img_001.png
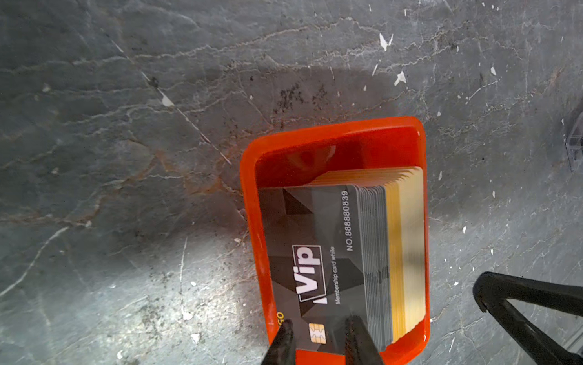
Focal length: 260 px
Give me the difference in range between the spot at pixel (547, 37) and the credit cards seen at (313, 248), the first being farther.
11.0 centimeters farther.
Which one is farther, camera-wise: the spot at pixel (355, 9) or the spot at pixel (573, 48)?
The spot at pixel (573, 48).
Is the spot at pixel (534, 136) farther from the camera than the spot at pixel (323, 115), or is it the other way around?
The spot at pixel (534, 136) is farther.
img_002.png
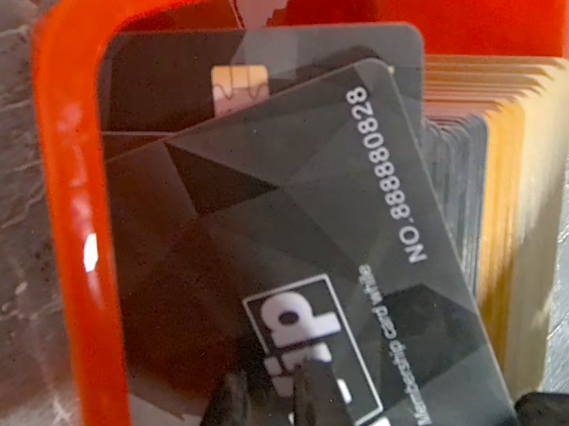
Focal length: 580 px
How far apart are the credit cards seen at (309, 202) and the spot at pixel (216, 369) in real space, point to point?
Around 3.2 centimeters.
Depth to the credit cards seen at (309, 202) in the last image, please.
8.8 centimeters, roughly.
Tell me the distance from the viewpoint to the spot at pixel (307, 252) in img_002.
The spot at pixel (307, 252) in img_002 sits about 9.1 centimeters away.
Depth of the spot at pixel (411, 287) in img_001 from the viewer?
Maybe 13.7 centimeters.
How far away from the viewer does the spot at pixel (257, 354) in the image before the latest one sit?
Around 15.2 centimeters.
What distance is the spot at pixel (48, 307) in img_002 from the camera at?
I'd say 10.3 centimeters.
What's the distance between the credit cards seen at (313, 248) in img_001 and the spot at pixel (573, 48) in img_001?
It's about 37.9 centimeters.
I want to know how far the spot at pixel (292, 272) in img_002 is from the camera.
Maybe 9.3 centimeters.
